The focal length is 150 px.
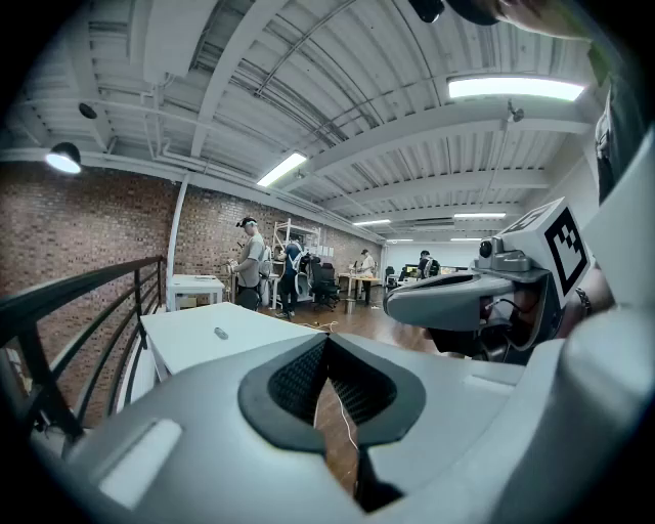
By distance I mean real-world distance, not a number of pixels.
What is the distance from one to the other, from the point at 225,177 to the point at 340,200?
2.810 meters

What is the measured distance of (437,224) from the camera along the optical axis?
445.7 cm

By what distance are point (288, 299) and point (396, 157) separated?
312.0 centimetres

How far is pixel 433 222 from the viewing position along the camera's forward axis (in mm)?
4517

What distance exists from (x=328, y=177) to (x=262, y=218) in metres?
1.733

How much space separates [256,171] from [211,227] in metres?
1.499

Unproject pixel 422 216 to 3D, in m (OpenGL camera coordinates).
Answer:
(2.848, 1.319, -4.131)

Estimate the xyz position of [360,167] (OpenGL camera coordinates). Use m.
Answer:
(0.637, 1.762, -2.640)

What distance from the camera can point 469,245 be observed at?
3985 mm

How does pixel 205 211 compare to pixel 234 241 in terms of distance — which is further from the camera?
pixel 234 241

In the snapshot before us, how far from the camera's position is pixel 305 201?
3574mm

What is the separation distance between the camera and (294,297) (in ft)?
9.045

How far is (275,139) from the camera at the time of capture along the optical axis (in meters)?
1.966

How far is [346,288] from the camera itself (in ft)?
18.236

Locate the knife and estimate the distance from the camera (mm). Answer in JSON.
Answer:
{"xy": [221, 333], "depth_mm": 556}

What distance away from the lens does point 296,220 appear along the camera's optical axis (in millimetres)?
4066

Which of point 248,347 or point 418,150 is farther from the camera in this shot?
point 418,150

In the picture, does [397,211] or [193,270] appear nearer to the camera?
[193,270]
